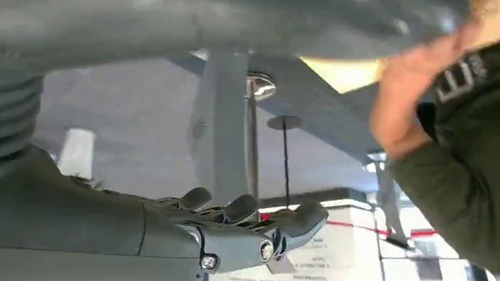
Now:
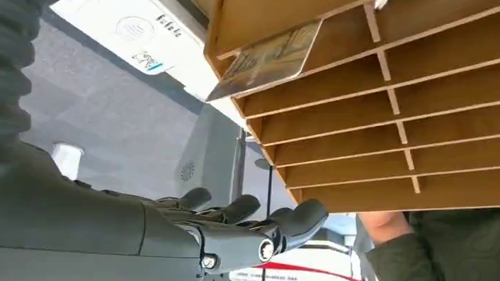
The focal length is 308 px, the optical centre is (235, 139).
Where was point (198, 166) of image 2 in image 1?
[209, 124]
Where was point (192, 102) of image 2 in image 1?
[194, 64]
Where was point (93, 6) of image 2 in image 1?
out of view
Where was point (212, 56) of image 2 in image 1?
out of view
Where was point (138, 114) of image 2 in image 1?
[142, 85]
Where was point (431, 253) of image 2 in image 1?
[467, 155]
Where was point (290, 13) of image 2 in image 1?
out of view
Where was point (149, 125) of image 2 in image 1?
[155, 96]
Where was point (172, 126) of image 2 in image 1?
[178, 94]
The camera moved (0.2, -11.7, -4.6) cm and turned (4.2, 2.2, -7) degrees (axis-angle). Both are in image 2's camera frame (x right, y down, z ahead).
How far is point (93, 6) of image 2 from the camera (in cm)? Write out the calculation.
Match in image 1: out of view, so can't triangulate
Depth by eye ≈ 22.2 cm
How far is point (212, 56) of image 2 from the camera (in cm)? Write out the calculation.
Match in image 1: out of view, so can't triangulate
Depth by eye ≈ 20.8 cm
